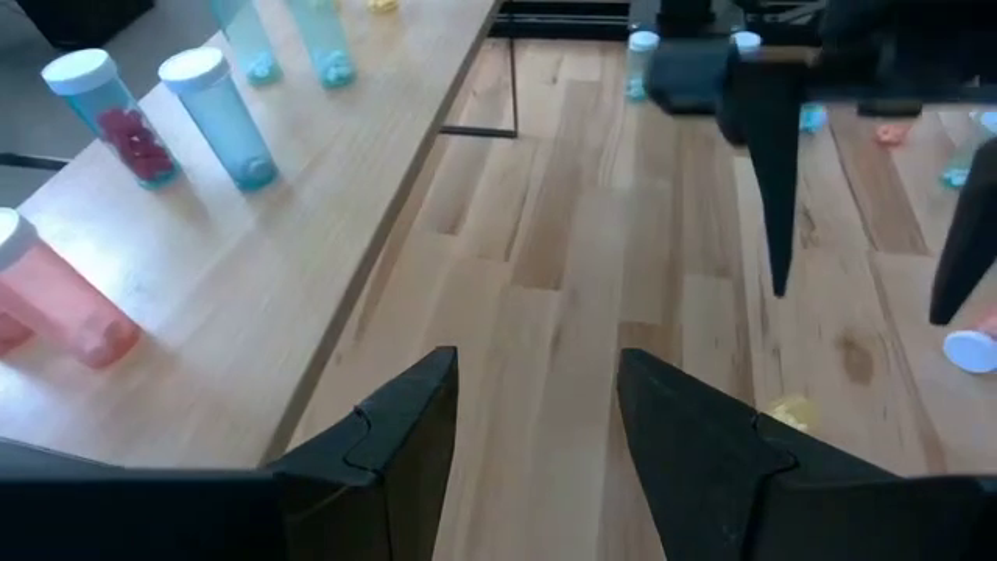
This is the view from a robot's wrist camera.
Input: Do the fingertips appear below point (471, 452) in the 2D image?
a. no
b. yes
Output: a
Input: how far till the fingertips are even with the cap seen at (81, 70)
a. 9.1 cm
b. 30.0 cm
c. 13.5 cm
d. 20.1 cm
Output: c
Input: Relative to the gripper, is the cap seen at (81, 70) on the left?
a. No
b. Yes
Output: b
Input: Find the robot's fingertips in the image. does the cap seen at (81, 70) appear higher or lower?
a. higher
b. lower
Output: a
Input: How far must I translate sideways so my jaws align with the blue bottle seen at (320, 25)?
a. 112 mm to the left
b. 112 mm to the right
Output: a
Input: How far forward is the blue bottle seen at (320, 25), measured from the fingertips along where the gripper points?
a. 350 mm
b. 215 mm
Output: b
